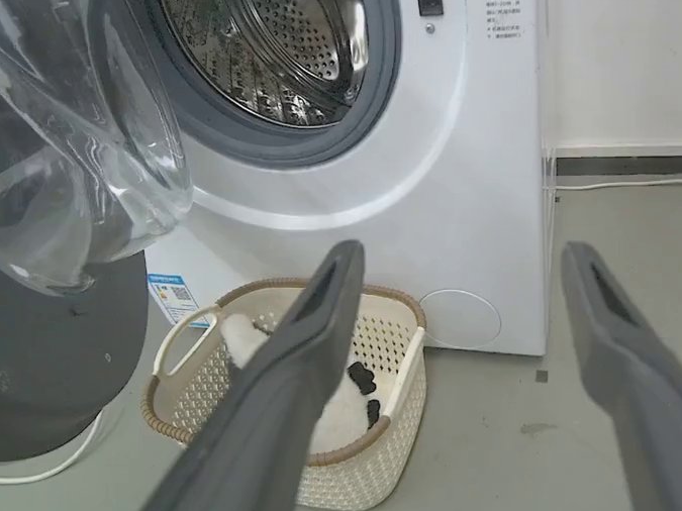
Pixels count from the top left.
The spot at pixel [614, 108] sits 0.901 metres from the camera.
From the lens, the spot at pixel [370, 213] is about 0.596 metres away.
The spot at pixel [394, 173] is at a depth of 0.563 metres.
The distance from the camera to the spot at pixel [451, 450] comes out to 0.618 metres.
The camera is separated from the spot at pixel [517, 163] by 0.477 metres.
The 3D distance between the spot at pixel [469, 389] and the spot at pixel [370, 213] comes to 0.286 metres.
